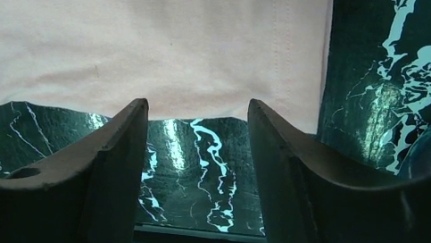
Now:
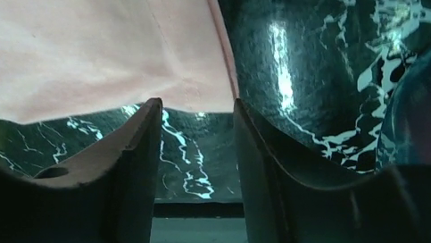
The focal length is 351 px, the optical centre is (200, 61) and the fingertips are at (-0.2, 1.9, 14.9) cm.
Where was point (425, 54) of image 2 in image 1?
out of view
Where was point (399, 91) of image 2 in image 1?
[414, 150]
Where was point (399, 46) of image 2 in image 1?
[416, 115]
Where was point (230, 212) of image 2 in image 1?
out of view
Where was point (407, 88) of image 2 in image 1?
[421, 147]
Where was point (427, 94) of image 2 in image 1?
out of view
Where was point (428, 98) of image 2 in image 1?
out of view
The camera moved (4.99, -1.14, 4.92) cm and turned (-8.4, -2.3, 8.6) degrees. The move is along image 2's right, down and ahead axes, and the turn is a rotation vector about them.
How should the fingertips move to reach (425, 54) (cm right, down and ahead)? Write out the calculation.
Match in image 1: out of view, so can't triangulate
Estimated depth ≈ 14.1 cm
Right of the camera = (x - centre x) * depth / focal length = (425 - 200) * 14.1 / 351 = 9.0 cm
Down from the camera = (y - centre y) * depth / focal length = (54 - 61) * 14.1 / 351 = -0.3 cm
Offset = (right, down, depth) - fingertips = (9.0, -0.3, 14.1) - (-0.2, 1.9, 14.9) = (9.2, -2.2, -0.8) cm
Between the fingers? no
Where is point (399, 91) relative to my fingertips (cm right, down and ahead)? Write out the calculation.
Match in image 1: (414, 150)
Lens distortion: small
Corrected for the turn = (414, 150) rotated by (8.4, 2.3, -8.6) degrees = (437, 65)
Shift in x = 437 - 399 = 38 px
Pixels from centre = 437 - 200 = 237 px
Depth = (focal length * move right - pixels from centre * move ahead) / shift = (351 * 4.99 - 237 * 4.92) / 38 = (1751.49 - 1166.04) / 38 = 585.45 / 38 = 15.4 cm
Right of the camera = (x - centre x) * depth / focal length = (399 - 200) * 15.4 / 351 = 8.7 cm
Down from the camera = (y - centre y) * depth / focal length = (91 - 61) * 15.4 / 351 = 1.3 cm
Offset = (right, down, depth) - fingertips = (8.7, 1.3, 15.4) - (-0.2, 1.9, 14.9) = (8.9, -0.6, 0.5) cm
Between the fingers? no
